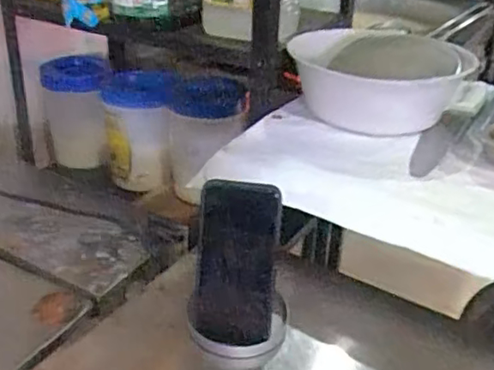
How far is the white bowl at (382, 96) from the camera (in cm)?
94.3
